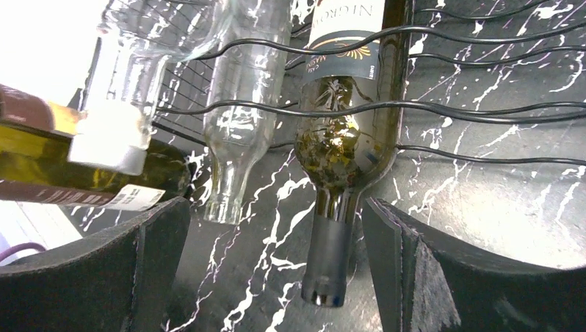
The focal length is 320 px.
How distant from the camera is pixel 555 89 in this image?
9.07 inches

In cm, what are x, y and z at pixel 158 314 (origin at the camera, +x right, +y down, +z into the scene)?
(-4.9, 5.4, 11.5)

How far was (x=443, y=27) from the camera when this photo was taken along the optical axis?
10.63 inches

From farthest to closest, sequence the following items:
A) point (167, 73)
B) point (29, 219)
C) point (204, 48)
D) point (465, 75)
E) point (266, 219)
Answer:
point (29, 219), point (167, 73), point (266, 219), point (465, 75), point (204, 48)

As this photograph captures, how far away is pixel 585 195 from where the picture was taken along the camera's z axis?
8.35 inches

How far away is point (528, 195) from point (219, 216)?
0.751 ft

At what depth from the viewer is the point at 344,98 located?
207 millimetres

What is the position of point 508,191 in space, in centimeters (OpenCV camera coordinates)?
(15.7, 1.8, 22.9)

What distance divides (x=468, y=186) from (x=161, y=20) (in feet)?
0.768

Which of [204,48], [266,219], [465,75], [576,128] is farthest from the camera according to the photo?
[266,219]

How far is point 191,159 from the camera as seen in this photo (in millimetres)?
343

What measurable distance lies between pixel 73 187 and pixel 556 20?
38.0 cm

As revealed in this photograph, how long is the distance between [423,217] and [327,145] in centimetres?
10.3

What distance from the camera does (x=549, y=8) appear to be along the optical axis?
24.2cm

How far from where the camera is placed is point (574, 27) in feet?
0.764

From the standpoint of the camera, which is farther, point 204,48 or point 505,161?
point 505,161

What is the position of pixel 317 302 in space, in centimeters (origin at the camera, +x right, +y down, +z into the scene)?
(1.6, 8.6, 20.1)

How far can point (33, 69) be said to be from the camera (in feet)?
1.411

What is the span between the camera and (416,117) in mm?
264

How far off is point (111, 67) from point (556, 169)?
0.289 meters

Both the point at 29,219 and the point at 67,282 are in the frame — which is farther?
the point at 29,219

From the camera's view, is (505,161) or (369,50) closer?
(369,50)

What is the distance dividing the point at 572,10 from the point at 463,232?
0.605 feet
